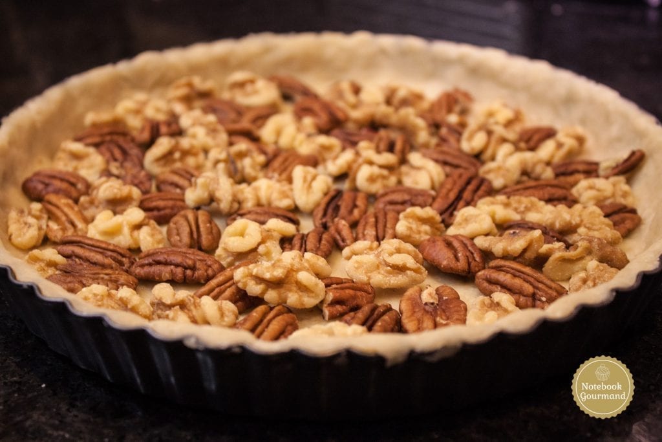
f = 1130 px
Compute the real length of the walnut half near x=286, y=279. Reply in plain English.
Measured end to end, the walnut half near x=286, y=279 is approximately 30 millimeters.

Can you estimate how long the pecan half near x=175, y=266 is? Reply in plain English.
Based on the photo, the length of the pecan half near x=175, y=266 is estimated at 31 millimeters.

